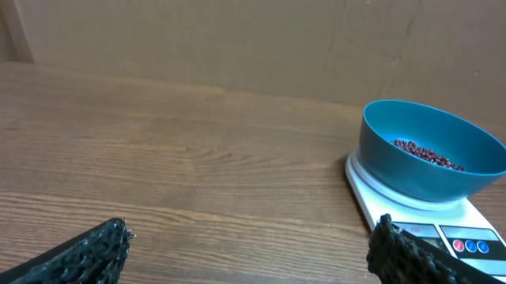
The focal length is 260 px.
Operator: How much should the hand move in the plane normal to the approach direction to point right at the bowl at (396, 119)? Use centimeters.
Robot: Right: 22 cm, then down: 7 cm
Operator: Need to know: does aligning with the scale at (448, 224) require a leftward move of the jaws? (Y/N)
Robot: N
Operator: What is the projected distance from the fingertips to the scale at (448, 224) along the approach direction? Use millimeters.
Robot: ~158 mm
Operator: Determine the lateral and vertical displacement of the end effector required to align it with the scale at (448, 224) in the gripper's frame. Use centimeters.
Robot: Right: 23 cm, then down: 15 cm
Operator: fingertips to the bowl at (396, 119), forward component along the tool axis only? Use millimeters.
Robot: ~300 mm
